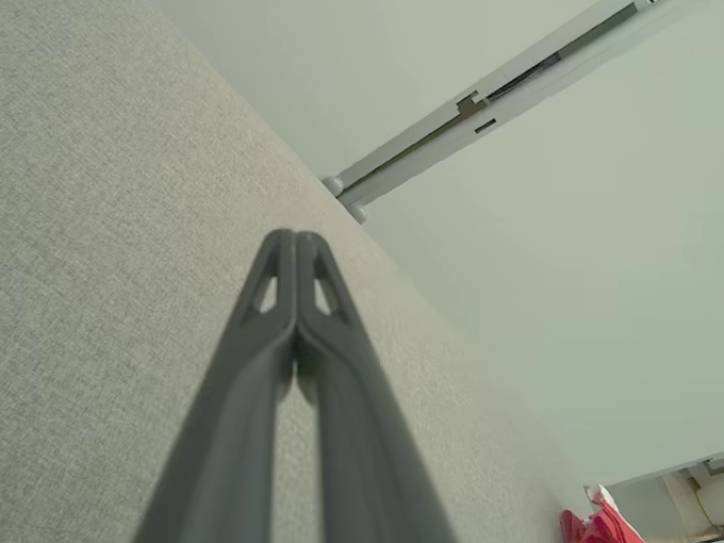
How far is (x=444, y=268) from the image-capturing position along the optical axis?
101.7 centimetres

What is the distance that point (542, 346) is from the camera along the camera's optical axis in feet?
3.746

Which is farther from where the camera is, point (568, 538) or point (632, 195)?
point (632, 195)

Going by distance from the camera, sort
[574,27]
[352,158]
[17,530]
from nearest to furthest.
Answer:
[17,530] → [574,27] → [352,158]

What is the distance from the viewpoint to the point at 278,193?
387 millimetres

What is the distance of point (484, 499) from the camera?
43.9 centimetres

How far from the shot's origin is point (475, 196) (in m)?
0.918

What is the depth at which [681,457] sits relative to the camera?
4.407 ft

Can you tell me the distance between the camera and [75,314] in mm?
197

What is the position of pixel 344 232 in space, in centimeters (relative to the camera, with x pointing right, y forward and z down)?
(-1.6, 46.5, -3.5)

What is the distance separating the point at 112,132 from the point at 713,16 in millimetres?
817

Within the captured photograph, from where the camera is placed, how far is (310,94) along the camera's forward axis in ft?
2.616

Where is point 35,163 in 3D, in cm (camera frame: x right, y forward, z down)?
(-14.5, 20.9, -4.8)

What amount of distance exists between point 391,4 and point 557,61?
0.851ft

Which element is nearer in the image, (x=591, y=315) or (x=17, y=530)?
(x=17, y=530)

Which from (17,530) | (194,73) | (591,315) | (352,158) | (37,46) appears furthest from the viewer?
(591,315)

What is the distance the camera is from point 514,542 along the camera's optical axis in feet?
1.485

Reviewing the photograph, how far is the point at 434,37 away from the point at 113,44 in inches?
22.03

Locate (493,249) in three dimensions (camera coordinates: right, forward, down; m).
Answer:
(0.234, 0.990, -0.043)

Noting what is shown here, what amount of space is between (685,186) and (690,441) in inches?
27.71

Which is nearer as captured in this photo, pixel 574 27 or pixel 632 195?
pixel 574 27

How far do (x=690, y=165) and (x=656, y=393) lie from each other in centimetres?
55.4

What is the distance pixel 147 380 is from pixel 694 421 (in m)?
1.366
